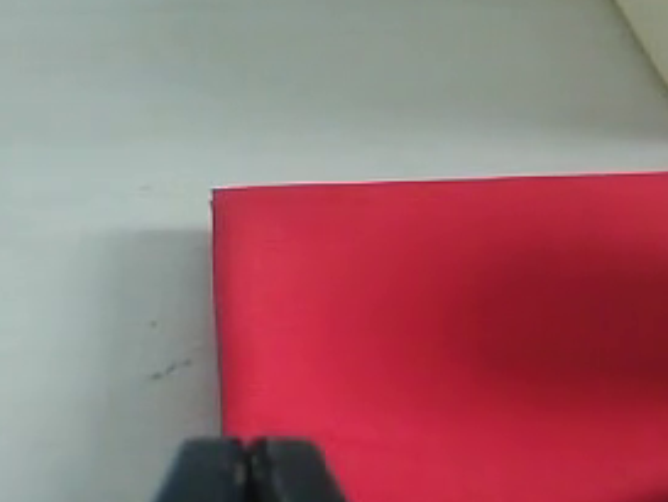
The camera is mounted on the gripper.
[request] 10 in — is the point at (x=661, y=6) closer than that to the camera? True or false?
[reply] false
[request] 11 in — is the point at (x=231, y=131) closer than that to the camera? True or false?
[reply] false
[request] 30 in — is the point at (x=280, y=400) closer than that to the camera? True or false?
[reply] true
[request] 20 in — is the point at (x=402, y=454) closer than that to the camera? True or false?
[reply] true
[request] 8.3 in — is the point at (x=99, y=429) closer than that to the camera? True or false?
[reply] false
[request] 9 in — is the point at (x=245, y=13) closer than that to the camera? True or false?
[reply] false
